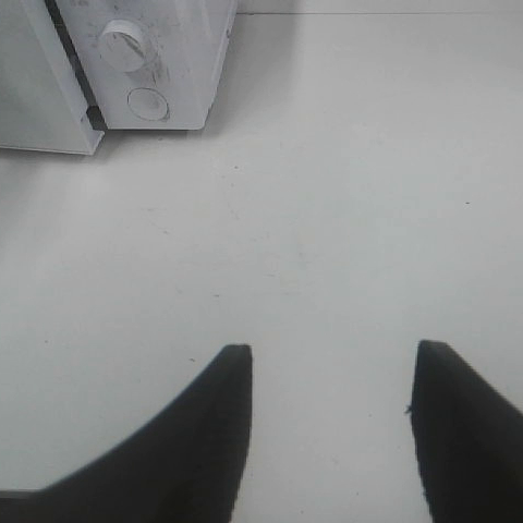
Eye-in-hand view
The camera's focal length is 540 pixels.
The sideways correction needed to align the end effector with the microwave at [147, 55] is 14.3 centimetres to the left.
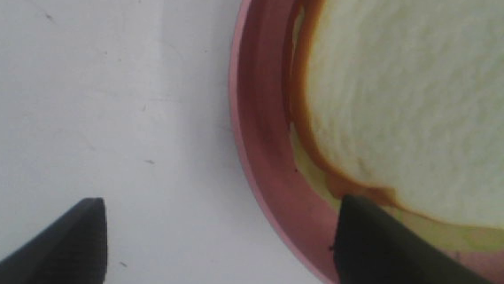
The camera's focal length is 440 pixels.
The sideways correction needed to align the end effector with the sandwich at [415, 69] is 6.7 centimetres to the right.
